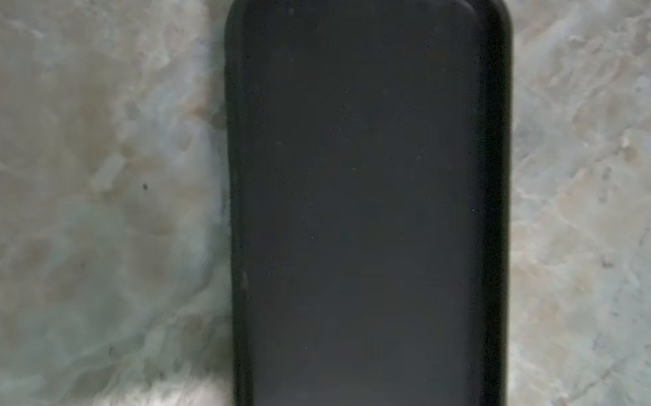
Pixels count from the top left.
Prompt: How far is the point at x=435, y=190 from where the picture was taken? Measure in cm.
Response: 13.4 centimeters

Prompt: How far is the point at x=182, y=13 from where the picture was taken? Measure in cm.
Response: 10.7 centimeters

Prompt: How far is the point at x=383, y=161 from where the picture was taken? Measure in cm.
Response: 12.7 centimeters

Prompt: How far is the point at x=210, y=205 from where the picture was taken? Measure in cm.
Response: 11.2 centimeters

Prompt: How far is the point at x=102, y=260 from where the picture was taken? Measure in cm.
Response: 10.1 centimeters

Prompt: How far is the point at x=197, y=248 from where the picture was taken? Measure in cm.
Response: 11.1 centimeters

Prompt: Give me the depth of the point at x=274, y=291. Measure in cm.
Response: 11.6 centimeters

